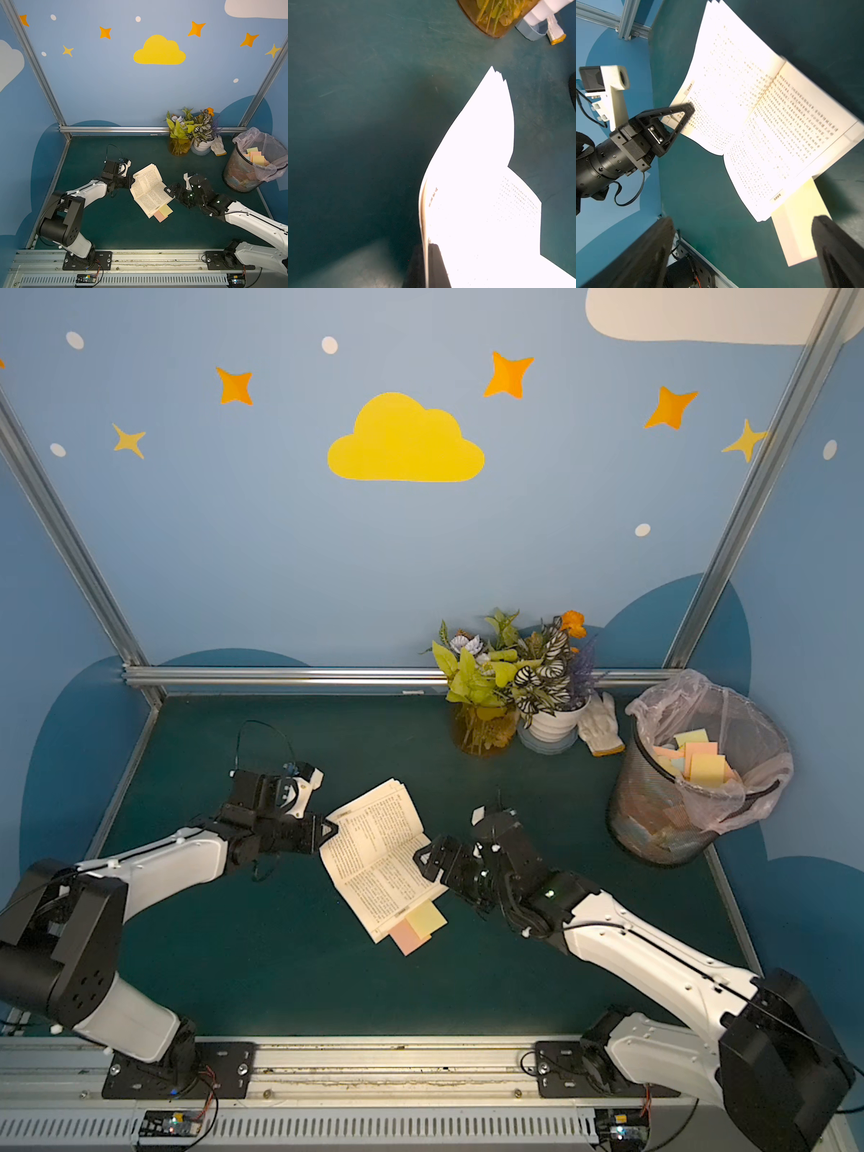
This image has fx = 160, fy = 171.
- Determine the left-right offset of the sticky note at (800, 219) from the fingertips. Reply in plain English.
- The off-center distance of the sticky note at (800, 219) from the gripper centerline is 72 millimetres to the right.
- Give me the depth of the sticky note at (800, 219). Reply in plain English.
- The sticky note at (800, 219) sits 189 millimetres from the camera.
